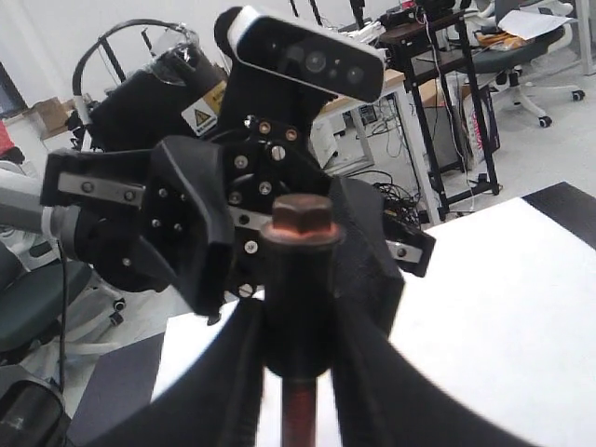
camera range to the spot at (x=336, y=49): 0.210 m
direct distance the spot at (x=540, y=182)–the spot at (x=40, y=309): 2.223 m
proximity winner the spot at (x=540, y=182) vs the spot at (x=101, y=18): The spot at (x=540, y=182)
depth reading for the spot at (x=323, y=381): 0.529 m
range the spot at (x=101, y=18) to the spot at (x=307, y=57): 4.790 m
